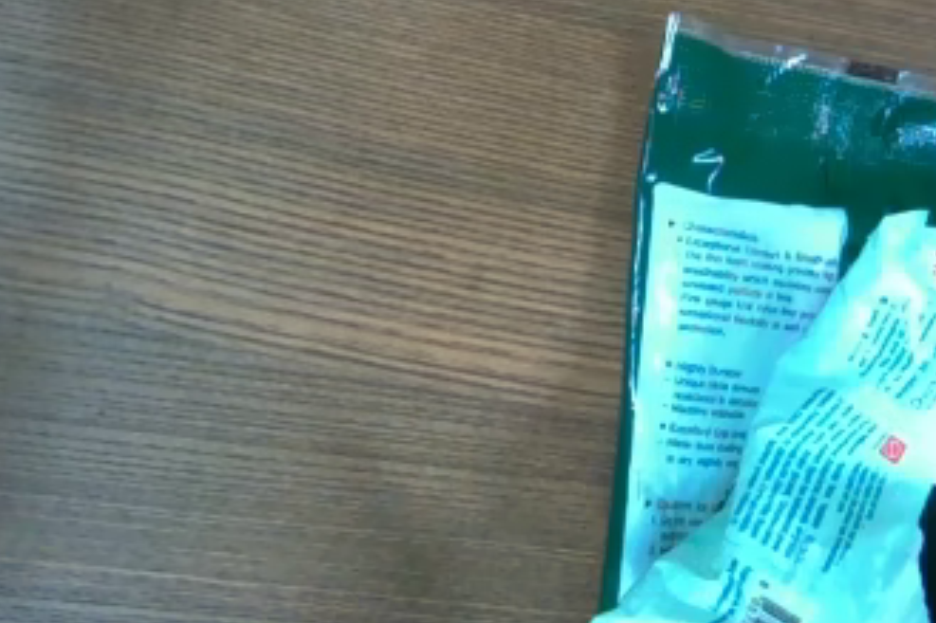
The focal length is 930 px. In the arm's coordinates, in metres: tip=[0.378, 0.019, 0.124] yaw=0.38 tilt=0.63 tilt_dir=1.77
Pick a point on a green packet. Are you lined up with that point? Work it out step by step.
Green packet: at (806, 140)
Going straight down, the gripper lands at: (375, 422)
Offset right in the picture ~ 0.114 m
Offset up in the picture ~ 0.074 m
Picture right, in the arm's axes = (cos(yaw), sin(yaw)) = (cos(0.38), sin(0.38)) = (0.929, 0.371)
Picture up, in the arm's axes = (-sin(yaw), cos(yaw)) = (-0.371, 0.929)
Move = offset right * picture right + offset up * picture up = 0.114 * (0.929, 0.371) + 0.074 * (-0.371, 0.929) = (0.078, 0.111) m
New position = tip + move = (0.378, 0.019) + (0.078, 0.111) = (0.456, 0.130) m
Length of the move = sqrt(0.078**2 + 0.111**2) = 0.136 m
Lined up (within 0.02 m)? 0.136 >= 0.02, so no
